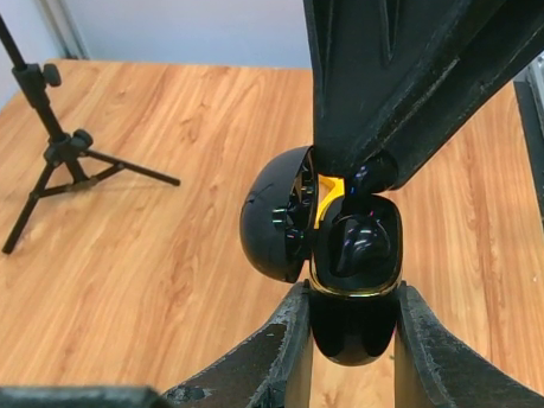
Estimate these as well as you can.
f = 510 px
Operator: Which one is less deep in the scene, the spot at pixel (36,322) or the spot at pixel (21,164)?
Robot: the spot at pixel (36,322)
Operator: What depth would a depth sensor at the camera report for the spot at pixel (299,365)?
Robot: About 3.8 in.
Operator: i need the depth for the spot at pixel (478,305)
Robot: Around 17.9 in.
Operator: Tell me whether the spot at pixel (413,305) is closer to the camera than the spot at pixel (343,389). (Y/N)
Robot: Y.
